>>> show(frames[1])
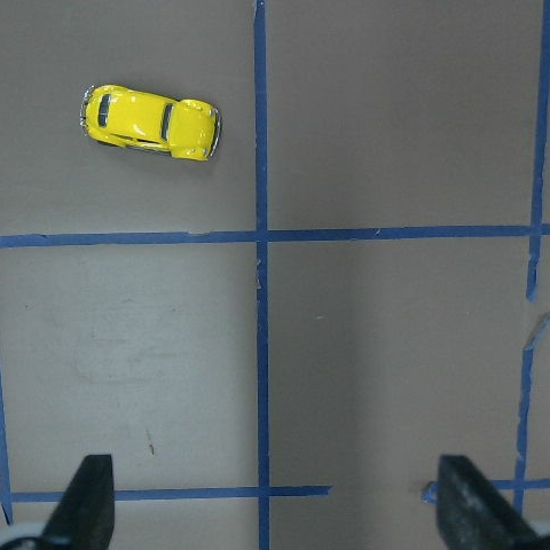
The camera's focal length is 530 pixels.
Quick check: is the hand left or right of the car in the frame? right
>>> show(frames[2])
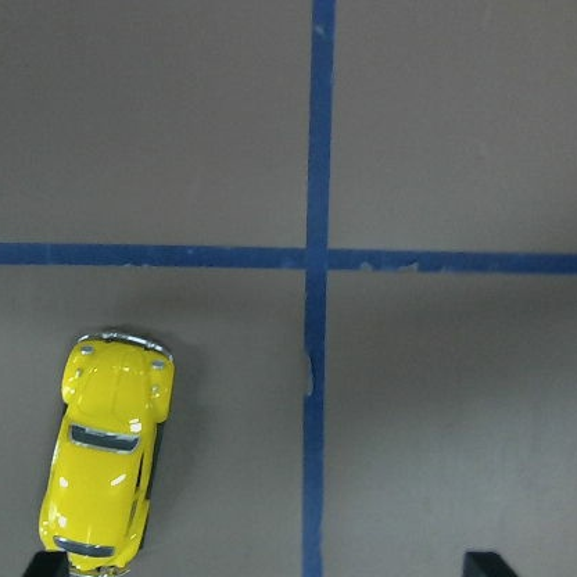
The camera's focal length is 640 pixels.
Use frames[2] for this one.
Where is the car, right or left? left
